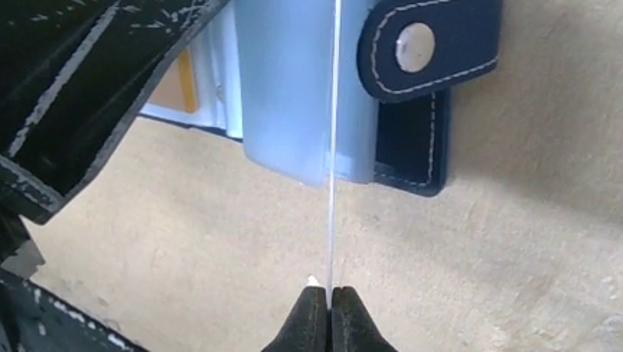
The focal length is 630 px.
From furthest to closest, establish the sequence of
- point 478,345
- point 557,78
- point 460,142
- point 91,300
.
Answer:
1. point 91,300
2. point 478,345
3. point 460,142
4. point 557,78

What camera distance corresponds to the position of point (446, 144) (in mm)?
169

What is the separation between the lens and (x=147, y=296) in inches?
12.12

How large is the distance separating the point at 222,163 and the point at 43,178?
7.7 centimetres

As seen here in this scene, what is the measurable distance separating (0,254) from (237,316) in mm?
132

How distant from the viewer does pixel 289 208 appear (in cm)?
22.2

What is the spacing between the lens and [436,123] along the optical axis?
0.16 metres

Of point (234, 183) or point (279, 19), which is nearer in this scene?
point (279, 19)

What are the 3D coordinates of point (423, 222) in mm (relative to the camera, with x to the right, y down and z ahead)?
(34, 14, 189)

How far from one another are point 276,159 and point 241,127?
19 millimetres

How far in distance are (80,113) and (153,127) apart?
81 mm

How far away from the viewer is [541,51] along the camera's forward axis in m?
0.15

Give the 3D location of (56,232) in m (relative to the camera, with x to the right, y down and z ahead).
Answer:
(-0.137, 0.031, 0.340)

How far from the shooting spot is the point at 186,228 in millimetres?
265

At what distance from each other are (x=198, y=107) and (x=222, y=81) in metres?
0.02

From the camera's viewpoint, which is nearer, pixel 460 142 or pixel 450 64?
pixel 450 64

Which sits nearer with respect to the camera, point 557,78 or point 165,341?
point 557,78

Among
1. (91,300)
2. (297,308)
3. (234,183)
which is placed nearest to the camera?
(297,308)

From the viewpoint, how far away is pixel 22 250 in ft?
0.50

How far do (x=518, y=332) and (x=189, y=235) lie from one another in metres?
0.14

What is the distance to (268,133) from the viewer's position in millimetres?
192

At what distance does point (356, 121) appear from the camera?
0.17 metres

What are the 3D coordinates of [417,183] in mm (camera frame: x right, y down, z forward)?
(30, 2, 174)
